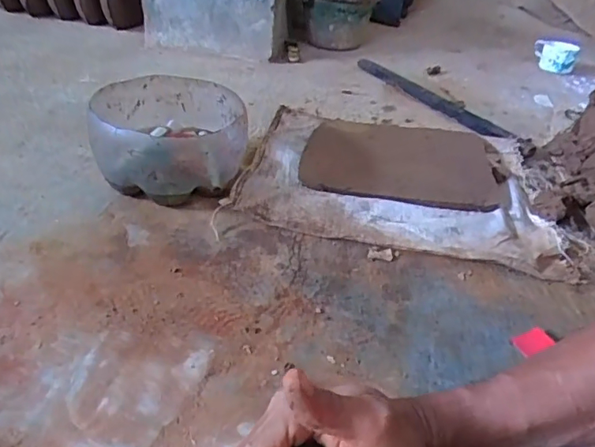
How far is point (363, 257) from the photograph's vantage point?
71.3 cm

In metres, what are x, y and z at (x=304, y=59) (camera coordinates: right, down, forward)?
(0.018, -0.449, 1.376)

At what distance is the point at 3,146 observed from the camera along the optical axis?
85.9 cm

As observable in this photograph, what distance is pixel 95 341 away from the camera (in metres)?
0.548

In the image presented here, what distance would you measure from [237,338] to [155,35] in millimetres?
1061

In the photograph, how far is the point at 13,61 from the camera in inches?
45.59

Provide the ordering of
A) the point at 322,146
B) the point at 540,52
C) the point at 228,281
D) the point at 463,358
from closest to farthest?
the point at 463,358, the point at 228,281, the point at 322,146, the point at 540,52

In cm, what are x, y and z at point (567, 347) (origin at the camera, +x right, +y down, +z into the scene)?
(18.5, 8.5, 34.4)

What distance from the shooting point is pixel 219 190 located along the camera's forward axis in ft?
2.596

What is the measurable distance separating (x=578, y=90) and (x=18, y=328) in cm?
141.2

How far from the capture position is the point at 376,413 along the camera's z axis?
0.281m

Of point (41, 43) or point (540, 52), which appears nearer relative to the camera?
point (41, 43)

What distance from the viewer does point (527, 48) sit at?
174.5cm

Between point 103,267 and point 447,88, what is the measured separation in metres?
0.976

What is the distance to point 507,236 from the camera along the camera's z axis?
0.768 metres

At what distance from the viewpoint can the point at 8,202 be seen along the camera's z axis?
0.731 m

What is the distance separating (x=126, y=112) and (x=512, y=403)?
2.483ft

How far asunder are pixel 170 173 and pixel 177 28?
78.6cm

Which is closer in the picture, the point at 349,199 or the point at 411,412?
the point at 411,412

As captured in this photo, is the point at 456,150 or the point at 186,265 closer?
the point at 186,265

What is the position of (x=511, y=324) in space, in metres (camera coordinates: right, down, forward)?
(0.273, 0.129, 0.640)

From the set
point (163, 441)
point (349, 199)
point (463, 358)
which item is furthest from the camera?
point (349, 199)

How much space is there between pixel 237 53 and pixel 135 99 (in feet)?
1.779
